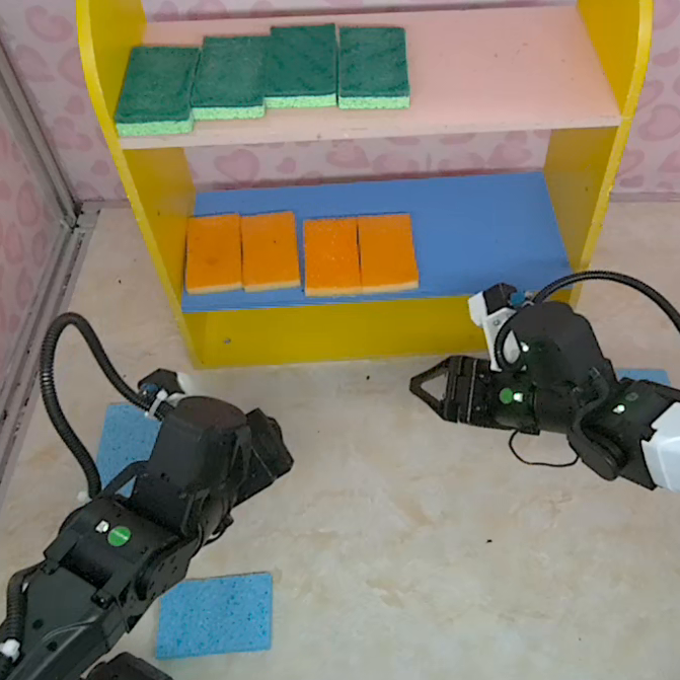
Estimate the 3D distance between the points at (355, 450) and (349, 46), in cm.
49.2
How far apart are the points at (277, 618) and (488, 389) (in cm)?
35.7
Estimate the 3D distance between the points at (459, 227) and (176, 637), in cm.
57.6
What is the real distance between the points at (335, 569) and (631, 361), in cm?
48.0
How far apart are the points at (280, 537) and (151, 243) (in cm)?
37.1
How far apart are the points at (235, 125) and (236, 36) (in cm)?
11.8
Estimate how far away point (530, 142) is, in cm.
118.4
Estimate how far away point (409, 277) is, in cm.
93.5
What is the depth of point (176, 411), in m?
0.594
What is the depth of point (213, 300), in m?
0.934
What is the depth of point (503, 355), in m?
0.736
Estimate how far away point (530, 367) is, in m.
0.682
